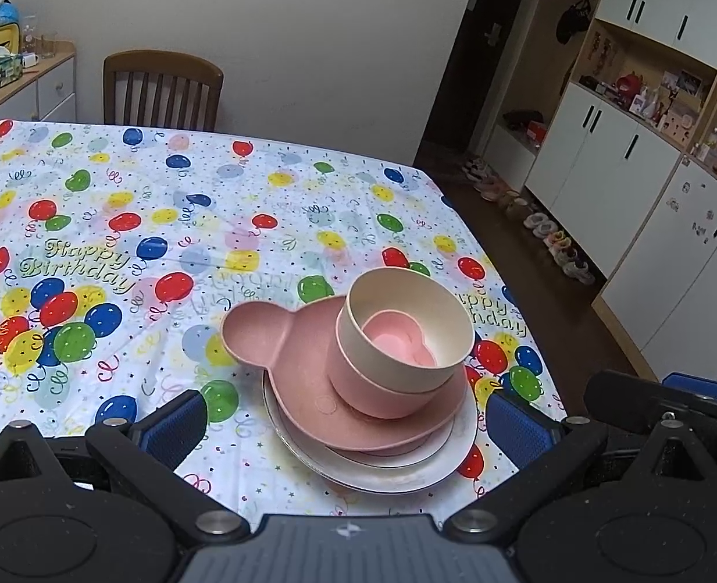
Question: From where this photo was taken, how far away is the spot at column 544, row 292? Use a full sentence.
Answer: The spot at column 544, row 292 is at a depth of 2.065 metres.

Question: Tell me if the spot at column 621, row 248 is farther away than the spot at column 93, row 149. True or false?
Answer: True.

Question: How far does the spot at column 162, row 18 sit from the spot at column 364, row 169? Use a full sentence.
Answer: Between the spot at column 364, row 169 and the spot at column 162, row 18, the distance is 0.907 metres.

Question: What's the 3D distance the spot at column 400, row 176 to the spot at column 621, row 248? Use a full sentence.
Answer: The spot at column 621, row 248 lies at a distance from the spot at column 400, row 176 of about 1.672 metres.

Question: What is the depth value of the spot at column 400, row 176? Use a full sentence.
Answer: The spot at column 400, row 176 sits 0.811 metres from the camera.

